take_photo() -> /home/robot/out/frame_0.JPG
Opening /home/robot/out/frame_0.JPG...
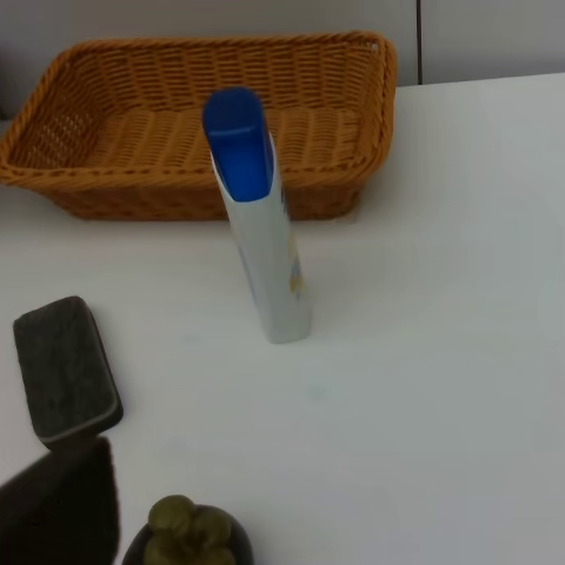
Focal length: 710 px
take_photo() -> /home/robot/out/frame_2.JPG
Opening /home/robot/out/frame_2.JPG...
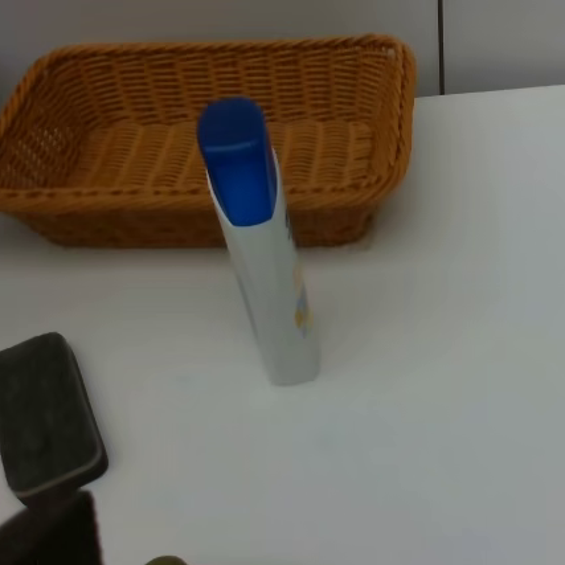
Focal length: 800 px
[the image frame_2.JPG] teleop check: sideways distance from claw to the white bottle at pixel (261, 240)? left: 2.0 in
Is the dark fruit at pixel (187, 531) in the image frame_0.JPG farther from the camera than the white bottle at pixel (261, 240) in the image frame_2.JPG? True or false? false
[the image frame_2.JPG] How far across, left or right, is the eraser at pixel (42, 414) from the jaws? left: 7.0 in
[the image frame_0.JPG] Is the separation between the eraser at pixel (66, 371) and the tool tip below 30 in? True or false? true
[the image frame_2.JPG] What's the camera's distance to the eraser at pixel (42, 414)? 17.4 in
